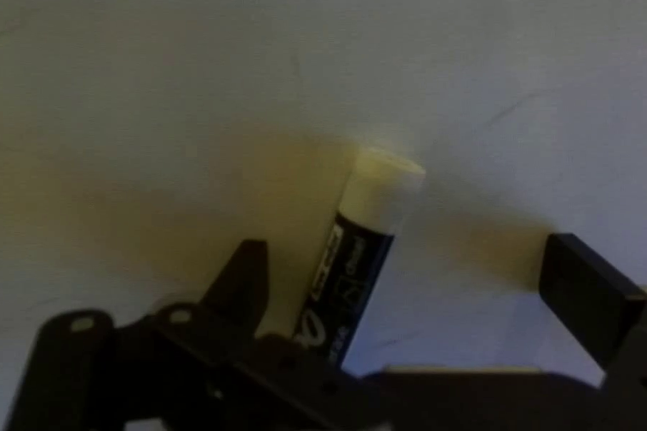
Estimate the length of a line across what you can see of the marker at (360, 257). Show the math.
True size: about 1.7 cm
Endpoints: (326, 243), (381, 266)
Size in the image = sqrt((381 - 326)^2 + (266 - 243)^2) = 60 px
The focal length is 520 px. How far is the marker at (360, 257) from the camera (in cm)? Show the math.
Distance = focal length * true size / size in the image = 520 * 1.7 / 60 = 14.7 cm
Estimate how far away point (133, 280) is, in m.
0.16
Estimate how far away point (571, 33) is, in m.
0.14
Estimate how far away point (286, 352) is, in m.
0.09
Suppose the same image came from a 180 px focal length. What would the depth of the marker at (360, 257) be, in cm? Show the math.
Distance = focal length * true size / size in the image = 180 * 1.7 / 60 = 5.1 cm
